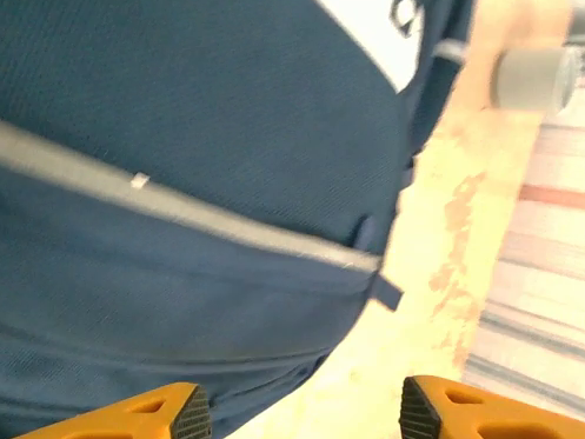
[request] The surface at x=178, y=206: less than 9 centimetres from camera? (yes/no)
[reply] No
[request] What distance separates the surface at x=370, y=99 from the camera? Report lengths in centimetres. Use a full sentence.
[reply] In this image, the depth of the surface at x=370, y=99 is roughly 24.1 centimetres.
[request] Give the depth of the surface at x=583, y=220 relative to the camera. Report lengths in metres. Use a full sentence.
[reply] The z-distance from the camera to the surface at x=583, y=220 is 0.701 metres.
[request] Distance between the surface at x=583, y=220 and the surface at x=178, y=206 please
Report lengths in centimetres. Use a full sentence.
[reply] A straight line from the surface at x=583, y=220 to the surface at x=178, y=206 would be 73.4 centimetres long.
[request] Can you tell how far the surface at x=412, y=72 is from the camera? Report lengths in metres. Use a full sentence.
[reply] The surface at x=412, y=72 sits 0.296 metres from the camera.
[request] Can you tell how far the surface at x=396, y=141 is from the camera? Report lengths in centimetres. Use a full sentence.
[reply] The distance from the camera to the surface at x=396, y=141 is 27.2 centimetres.
